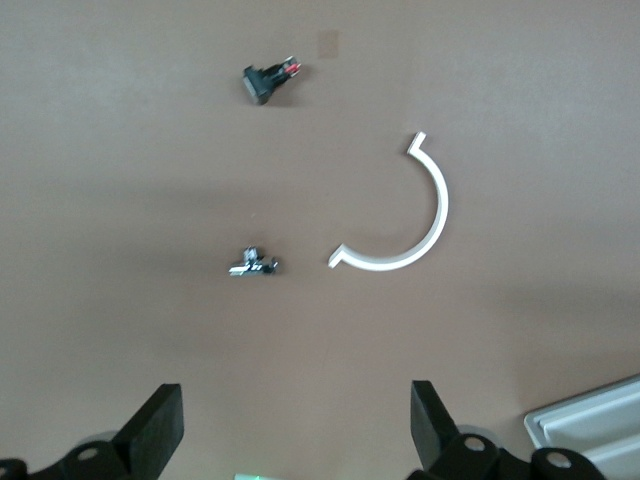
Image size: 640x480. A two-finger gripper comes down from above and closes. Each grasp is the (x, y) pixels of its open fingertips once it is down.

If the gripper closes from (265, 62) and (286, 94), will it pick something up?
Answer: Yes

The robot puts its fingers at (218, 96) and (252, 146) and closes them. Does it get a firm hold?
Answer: No

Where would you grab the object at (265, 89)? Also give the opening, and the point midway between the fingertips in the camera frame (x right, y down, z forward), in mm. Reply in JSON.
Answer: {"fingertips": [[265, 60], [286, 96]], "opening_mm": 46, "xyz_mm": [-54, -191, 445]}

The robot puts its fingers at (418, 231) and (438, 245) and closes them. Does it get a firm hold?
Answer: Yes

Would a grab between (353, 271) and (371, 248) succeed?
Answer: Yes

